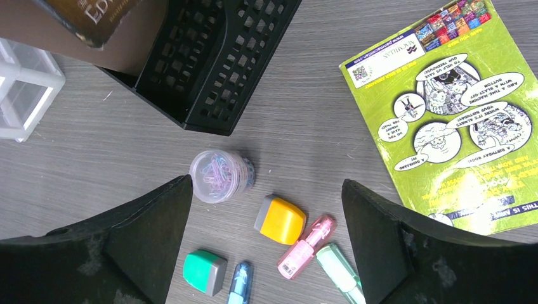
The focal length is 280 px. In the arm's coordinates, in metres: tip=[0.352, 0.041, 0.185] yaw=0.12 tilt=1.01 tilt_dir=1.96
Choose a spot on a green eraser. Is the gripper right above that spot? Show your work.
Green eraser: pixel (204, 266)
Where the gripper would land: (326, 178)
Offset right in the image ≈ -0.148 m
Offset up in the image ≈ -0.111 m
Image right, in the arm's axes = (cos(yaw), sin(yaw)) = (cos(0.12), sin(0.12)) = (0.993, 0.120)
Image up, in the arm's axes = (-sin(yaw), cos(yaw)) = (-0.120, 0.993)
Move = offset right × image right + offset up × image up = -0.148 × (0.993, 0.120) + (-0.111) × (-0.120, 0.993) = (-0.134, -0.128) m
Target = tip + move = (0.352, 0.041) + (-0.134, -0.128) = (0.218, -0.087) m
Distance to move = √((-0.134)² + (-0.128)²) = 0.185 m
Lined up (within 0.02 m)? 0.185 ≥ 0.02, so no
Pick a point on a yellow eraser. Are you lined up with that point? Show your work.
Yellow eraser: pixel (281, 220)
Where the gripper would land: (326, 178)
Offset right in the image ≈ -0.046 m
Offset up in the image ≈ -0.046 m
Image right, in the arm's axes = (cos(yaw), sin(yaw)) = (cos(0.12), sin(0.12)) = (0.993, 0.120)
Image up, in the arm's axes = (-sin(yaw), cos(yaw)) = (-0.120, 0.993)
Move = offset right × image right + offset up × image up = -0.046 × (0.993, 0.120) + (-0.046) × (-0.120, 0.993) = (-0.040, -0.051) m
Target = tip + move = (0.352, 0.041) + (-0.040, -0.051) = (0.312, -0.010) m
Distance to move = √((-0.040)² + (-0.051)²) = 0.065 m
Lined up (within 0.02 m)? 0.065 ≥ 0.02, so no
